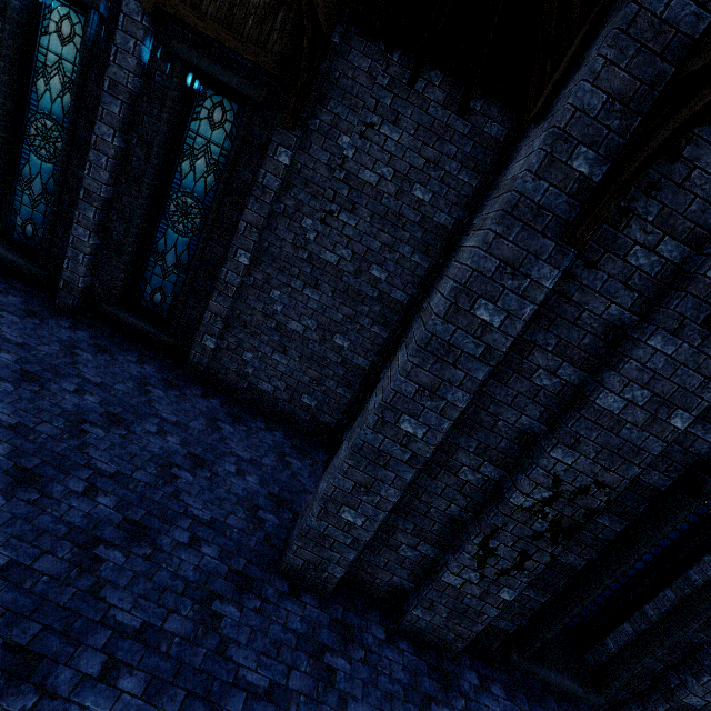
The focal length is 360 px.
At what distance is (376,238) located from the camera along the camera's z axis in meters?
6.57

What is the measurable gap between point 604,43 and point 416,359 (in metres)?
3.01

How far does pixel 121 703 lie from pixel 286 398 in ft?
16.8

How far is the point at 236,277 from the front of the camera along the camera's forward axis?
699 cm

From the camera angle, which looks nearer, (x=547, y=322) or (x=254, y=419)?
(x=547, y=322)

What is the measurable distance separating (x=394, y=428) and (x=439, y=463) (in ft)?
2.98

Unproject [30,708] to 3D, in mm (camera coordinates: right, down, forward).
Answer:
(-2678, 2907, 2930)

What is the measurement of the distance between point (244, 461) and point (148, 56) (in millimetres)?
7318

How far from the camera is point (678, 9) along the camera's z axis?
2.71 m

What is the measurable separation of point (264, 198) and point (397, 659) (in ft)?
24.5

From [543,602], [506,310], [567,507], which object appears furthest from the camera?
[543,602]

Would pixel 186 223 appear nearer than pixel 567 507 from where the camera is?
No

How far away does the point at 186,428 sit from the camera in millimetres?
6441

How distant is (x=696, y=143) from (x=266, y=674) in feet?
22.2

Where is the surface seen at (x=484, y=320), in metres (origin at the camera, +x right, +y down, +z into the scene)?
(1.30, -0.35, 3.58)

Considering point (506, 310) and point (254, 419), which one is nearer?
point (506, 310)

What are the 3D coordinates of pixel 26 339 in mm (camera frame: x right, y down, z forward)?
(-5939, -290, 6410)

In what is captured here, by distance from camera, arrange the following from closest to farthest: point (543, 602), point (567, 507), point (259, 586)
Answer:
point (567, 507) → point (259, 586) → point (543, 602)

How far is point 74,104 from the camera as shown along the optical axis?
648 centimetres

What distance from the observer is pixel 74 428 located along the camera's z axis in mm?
5348

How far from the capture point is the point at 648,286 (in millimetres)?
3596

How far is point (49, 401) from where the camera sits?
553cm

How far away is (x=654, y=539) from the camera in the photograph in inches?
165
